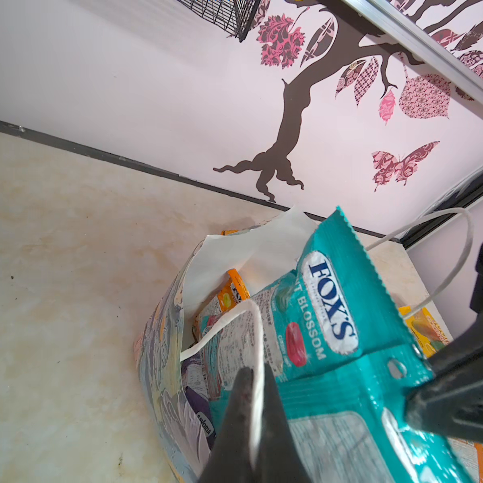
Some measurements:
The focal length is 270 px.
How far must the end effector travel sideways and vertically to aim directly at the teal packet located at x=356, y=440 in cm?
4.3 cm right and 3.2 cm down

